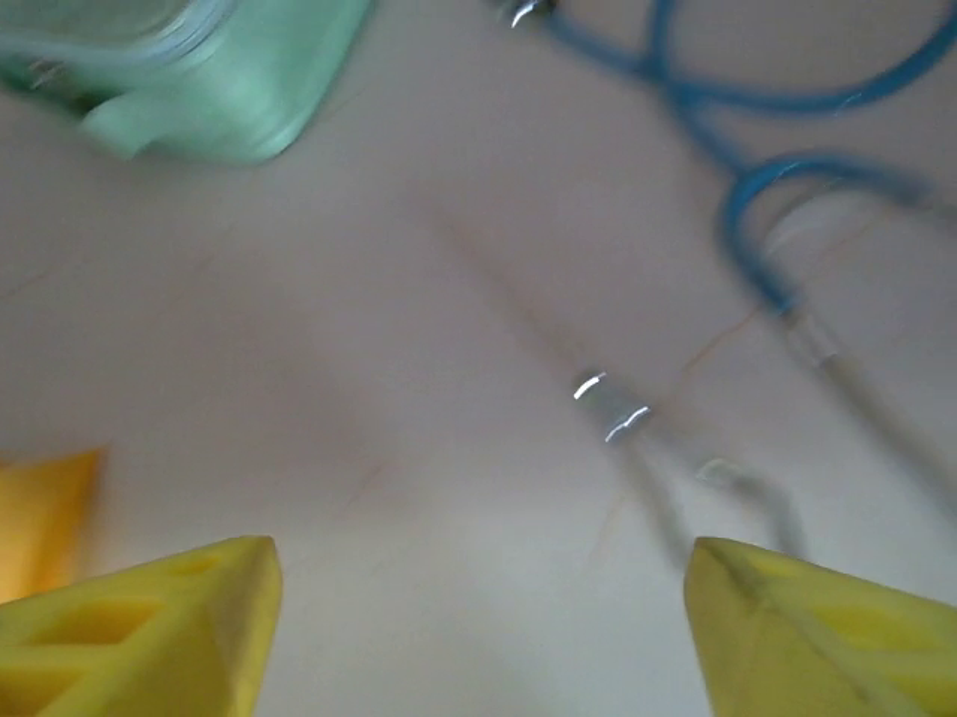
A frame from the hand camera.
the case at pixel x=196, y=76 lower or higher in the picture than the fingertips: higher
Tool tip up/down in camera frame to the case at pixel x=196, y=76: up
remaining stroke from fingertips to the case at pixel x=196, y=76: 25 centimetres
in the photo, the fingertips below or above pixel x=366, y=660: above
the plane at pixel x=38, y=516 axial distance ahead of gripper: 15 centimetres
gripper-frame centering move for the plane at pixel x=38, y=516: 22 centimetres left, 13 centimetres down
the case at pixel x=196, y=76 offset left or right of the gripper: 14 centimetres left
